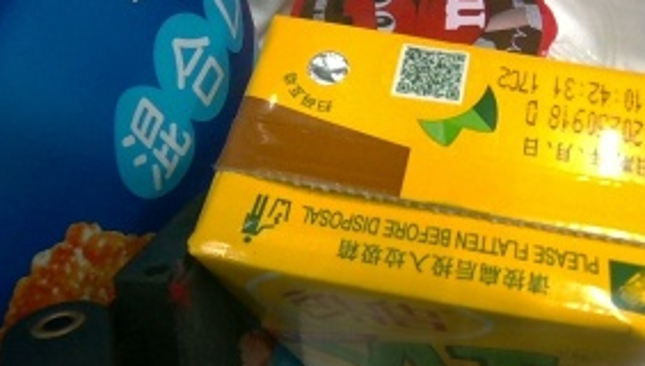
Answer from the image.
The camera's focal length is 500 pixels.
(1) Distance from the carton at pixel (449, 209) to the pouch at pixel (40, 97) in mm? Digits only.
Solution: 47
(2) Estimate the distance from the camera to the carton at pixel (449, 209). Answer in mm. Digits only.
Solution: 56
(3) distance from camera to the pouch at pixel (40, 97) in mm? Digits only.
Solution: 59
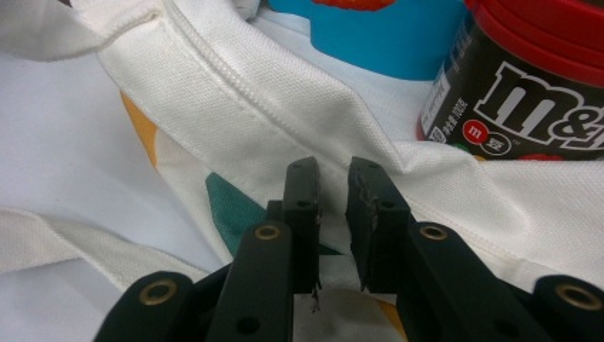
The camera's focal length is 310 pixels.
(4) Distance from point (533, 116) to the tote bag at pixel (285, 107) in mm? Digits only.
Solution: 72
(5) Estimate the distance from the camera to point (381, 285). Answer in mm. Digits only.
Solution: 72
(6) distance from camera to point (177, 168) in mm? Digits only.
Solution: 120
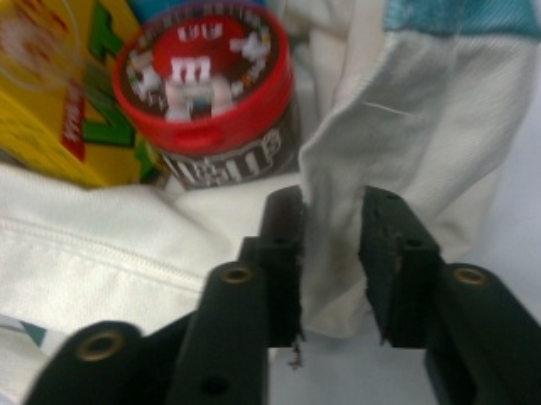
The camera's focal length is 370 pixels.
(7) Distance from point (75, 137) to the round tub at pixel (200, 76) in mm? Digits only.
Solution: 53
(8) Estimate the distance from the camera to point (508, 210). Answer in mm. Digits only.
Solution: 163
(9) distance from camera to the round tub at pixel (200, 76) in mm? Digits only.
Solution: 125
